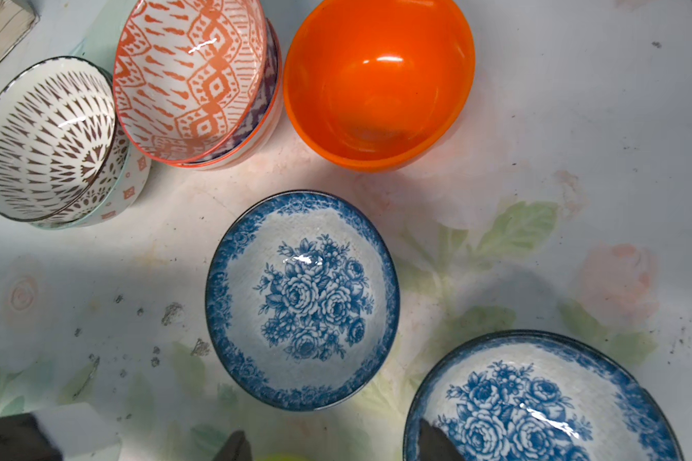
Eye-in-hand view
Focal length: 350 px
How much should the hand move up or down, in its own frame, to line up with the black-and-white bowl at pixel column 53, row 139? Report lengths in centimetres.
up by 3.4

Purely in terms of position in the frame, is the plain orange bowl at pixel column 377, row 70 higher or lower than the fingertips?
higher

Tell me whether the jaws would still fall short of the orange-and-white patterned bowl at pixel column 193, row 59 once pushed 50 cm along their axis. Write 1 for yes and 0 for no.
0

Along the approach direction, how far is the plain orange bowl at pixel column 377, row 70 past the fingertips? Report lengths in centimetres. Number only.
21.1

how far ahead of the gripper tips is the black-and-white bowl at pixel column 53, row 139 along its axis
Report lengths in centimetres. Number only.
22.4

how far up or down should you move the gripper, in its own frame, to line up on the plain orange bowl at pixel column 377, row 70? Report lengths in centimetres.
up by 8.1

